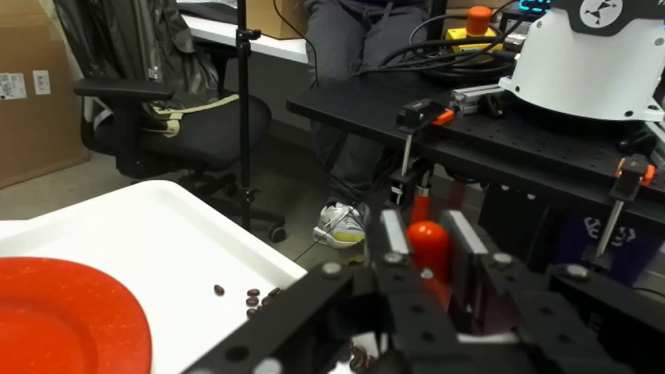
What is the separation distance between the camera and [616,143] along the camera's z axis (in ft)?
1.580

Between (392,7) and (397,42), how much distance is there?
0.212 meters

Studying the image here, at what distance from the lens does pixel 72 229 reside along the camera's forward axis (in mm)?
402

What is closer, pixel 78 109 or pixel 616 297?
pixel 616 297

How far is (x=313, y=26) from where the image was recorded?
1.220 m

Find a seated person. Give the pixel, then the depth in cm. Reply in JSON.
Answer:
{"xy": [343, 49], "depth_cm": 114.9}

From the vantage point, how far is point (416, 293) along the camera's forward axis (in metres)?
0.105

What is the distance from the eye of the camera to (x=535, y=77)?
0.508 meters

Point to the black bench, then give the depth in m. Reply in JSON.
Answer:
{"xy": [365, 109], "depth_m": 0.561}

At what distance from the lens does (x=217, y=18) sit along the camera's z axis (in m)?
1.537

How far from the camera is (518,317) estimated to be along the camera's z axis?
0.320 feet

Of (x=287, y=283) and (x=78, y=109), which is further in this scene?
(x=78, y=109)

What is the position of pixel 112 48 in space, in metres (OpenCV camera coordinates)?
(-0.613, -0.388, 1.198)

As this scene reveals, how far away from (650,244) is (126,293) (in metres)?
1.806

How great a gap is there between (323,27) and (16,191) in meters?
1.474

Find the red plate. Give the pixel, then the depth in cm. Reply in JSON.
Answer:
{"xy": [118, 308], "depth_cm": 31.2}

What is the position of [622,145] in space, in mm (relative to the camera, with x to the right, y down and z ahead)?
(322, -46, 462)

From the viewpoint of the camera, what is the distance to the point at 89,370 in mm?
279

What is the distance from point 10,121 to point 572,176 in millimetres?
1947
